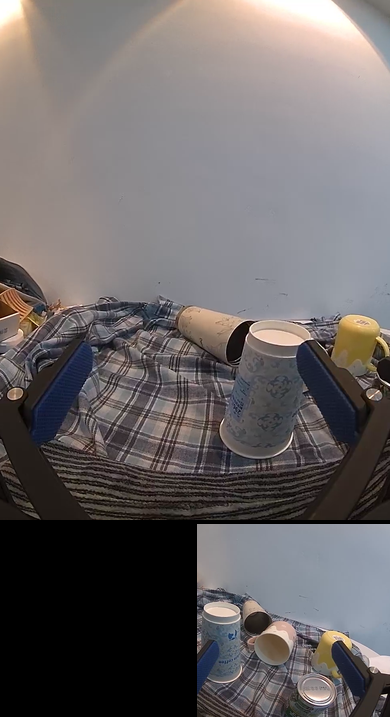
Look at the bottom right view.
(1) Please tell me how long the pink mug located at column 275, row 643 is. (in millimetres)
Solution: 111 millimeters
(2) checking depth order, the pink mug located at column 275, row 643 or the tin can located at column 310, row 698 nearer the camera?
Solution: The tin can
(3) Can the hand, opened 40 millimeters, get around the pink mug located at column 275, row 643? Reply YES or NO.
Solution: NO
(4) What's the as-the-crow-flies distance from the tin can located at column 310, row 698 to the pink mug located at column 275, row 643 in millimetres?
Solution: 147 millimeters
